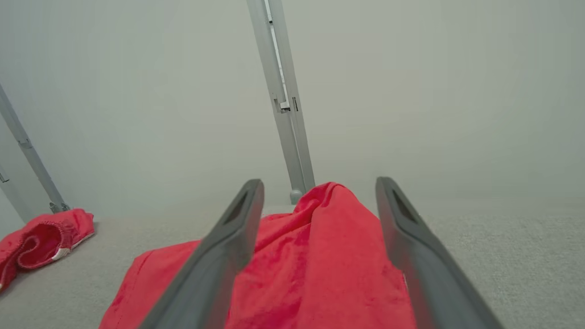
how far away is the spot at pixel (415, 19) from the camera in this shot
55.4 cm.
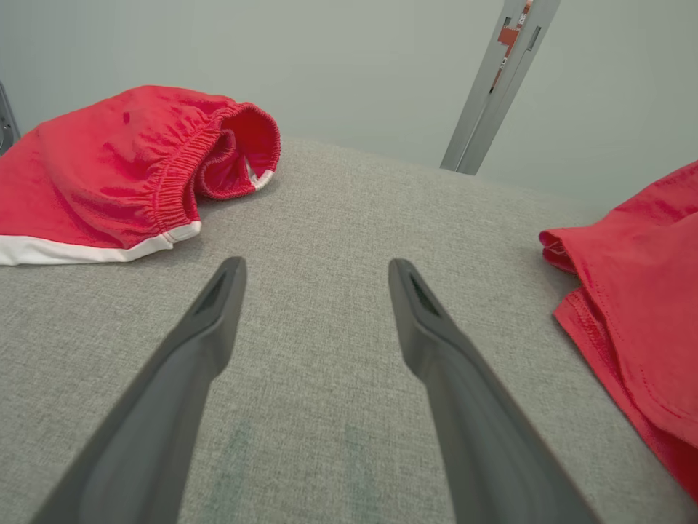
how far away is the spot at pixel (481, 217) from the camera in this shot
32.2 cm.
